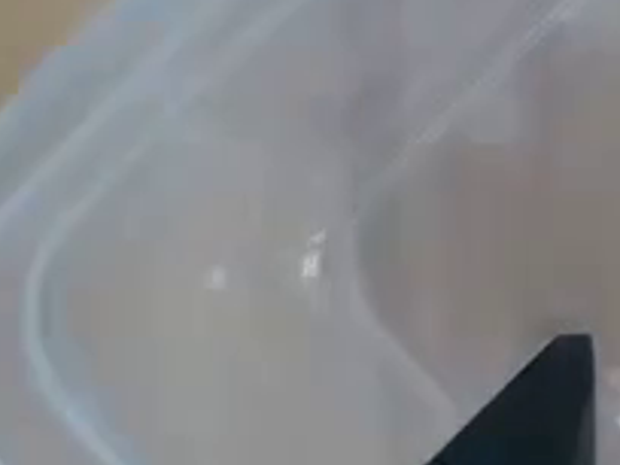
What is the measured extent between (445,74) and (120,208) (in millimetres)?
60

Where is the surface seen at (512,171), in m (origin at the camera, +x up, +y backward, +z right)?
(0.010, -0.160, 0.033)

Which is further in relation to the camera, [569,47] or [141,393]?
[141,393]

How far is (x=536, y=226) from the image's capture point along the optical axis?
15.9 cm

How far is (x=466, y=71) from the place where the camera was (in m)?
0.161

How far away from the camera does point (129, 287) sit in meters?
0.177

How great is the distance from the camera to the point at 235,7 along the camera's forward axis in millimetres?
172

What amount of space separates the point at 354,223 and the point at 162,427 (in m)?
0.048

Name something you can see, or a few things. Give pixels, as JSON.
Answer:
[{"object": "clear tupperware", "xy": [159, 235]}]

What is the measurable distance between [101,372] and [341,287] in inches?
1.71

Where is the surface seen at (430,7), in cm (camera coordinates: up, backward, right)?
(3.7, -16.1, 2.0)

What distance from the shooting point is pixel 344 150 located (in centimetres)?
16.8

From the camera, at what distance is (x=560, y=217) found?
15.8 centimetres

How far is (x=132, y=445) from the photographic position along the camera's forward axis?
0.591 ft

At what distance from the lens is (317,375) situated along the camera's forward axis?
170 millimetres

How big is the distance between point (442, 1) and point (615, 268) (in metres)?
0.052
